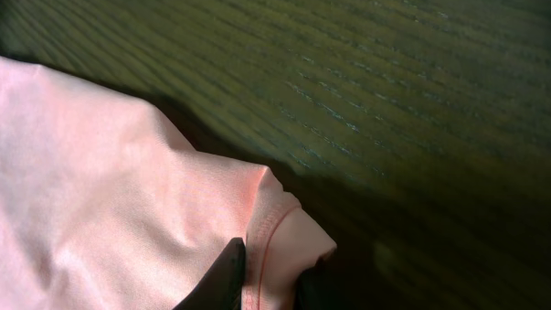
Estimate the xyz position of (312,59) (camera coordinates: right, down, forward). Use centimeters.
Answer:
(1.5, -3.8, 11.9)

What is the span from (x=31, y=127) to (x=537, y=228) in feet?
0.746

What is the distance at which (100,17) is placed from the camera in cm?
16.3

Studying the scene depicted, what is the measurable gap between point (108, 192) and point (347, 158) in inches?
4.17

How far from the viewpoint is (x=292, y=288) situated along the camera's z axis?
7.9 cm

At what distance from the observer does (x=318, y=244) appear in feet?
0.290

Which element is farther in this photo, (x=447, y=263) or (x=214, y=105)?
(x=214, y=105)

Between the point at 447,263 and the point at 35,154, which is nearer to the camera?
the point at 447,263

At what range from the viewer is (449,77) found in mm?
102

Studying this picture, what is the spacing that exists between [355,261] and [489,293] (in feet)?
0.130

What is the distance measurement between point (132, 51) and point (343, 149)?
0.394 ft

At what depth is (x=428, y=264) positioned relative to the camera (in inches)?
3.84

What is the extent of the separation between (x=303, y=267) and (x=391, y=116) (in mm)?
63

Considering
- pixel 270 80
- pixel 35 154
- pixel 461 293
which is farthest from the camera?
pixel 35 154

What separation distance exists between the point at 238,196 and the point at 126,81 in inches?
3.66

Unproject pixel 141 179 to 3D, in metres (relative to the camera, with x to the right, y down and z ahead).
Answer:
(-0.058, 0.011, 0.127)

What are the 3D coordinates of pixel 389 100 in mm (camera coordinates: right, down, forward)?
(41, -20, 108)

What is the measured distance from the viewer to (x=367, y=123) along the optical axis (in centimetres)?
10.9

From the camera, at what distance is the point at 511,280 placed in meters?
0.090

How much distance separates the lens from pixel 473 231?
0.094 m

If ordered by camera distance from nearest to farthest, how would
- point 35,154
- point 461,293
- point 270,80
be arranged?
point 461,293
point 270,80
point 35,154

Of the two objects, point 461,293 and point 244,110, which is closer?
point 461,293

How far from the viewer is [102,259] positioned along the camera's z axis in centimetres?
12.6
